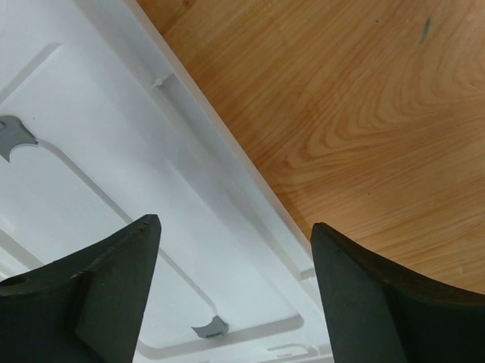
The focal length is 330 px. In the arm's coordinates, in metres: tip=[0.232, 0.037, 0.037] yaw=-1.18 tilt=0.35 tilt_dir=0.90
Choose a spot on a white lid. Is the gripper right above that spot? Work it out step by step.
White lid: at (64, 63)
Where the gripper would land: (244, 192)
Error right in the picture ≈ -0.085 m
Error up in the picture ≈ 0.062 m
Picture right, in the arm's axes = (cos(yaw), sin(yaw)) = (cos(-1.18), sin(-1.18)) = (0.381, -0.925)
Picture up, in the arm's axes = (-sin(yaw), cos(yaw)) = (0.925, 0.381)
Move = error right · picture right + error up · picture up = -0.085 · (0.381, -0.925) + 0.062 · (0.925, 0.381) = (0.025, 0.102) m
Target = tip + move = (0.232, 0.037) + (0.025, 0.102) = (0.257, 0.139) m
Distance to move = √(0.025² + 0.102²) = 0.105 m
Lined up (within 0.02 m)? 0.105 ≥ 0.02, so no
